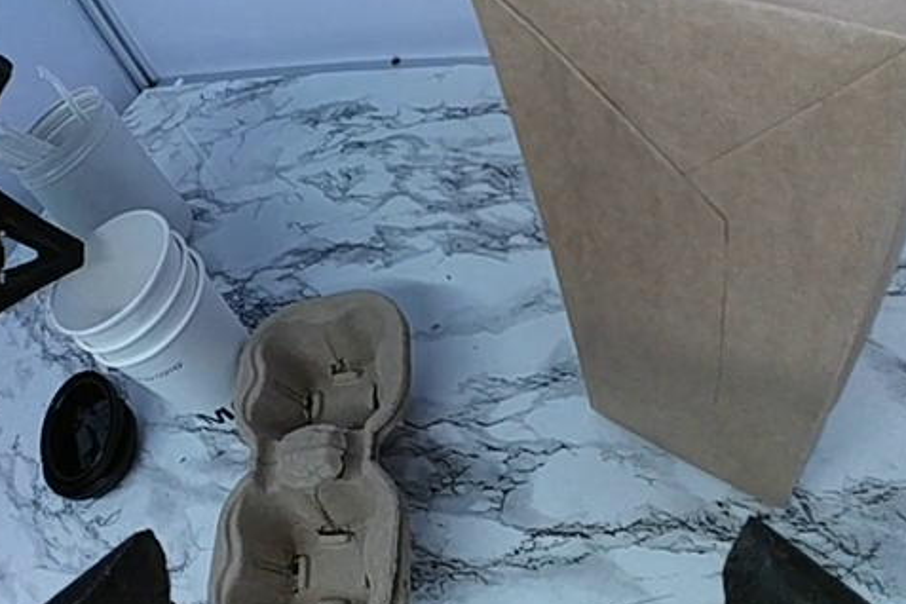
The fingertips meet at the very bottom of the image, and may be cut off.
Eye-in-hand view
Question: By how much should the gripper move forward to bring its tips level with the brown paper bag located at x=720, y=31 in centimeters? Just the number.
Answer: 7.5

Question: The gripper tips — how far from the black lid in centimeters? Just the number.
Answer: 43.3

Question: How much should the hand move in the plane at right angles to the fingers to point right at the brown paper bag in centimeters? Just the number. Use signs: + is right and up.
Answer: (6.0, 7.3)

